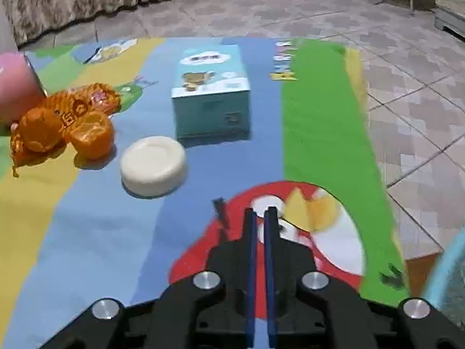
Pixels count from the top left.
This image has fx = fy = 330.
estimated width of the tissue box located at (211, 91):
7.0 cm
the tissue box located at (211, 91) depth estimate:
28.4 cm
